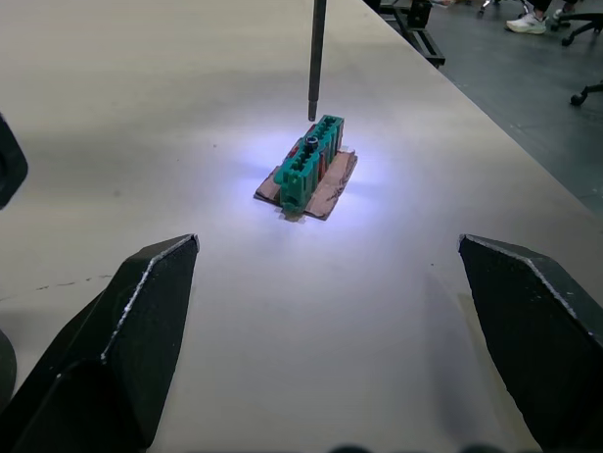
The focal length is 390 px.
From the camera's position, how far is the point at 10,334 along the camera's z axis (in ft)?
0.332

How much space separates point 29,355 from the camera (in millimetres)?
97

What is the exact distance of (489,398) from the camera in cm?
9.5

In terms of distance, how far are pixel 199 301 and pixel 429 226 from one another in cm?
8.4

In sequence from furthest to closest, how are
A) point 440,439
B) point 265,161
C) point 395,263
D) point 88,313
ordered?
point 265,161 > point 395,263 > point 440,439 > point 88,313

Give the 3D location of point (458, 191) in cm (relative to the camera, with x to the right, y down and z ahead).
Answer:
(6.4, -1.4, 15.7)

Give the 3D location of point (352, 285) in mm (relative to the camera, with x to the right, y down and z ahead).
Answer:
(16, 18, 119)

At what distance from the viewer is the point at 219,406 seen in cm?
9.1

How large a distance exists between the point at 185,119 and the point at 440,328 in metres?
0.148

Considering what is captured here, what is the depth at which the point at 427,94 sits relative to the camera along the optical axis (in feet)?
0.732

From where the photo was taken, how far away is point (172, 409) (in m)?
0.089

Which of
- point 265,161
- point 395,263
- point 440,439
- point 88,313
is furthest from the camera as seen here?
point 265,161

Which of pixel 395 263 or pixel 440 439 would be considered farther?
pixel 395 263

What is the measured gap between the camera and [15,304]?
108mm

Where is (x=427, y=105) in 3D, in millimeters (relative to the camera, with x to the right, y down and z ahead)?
(69, -67, 213)

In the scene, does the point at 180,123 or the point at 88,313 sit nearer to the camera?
the point at 88,313

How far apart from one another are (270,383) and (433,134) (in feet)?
0.476

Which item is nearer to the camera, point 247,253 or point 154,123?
point 247,253

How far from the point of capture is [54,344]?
0.060 m

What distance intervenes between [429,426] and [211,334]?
2.29 inches

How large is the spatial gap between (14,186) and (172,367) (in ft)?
0.152

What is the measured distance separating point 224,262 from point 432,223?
76mm

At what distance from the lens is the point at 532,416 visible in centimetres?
7.2
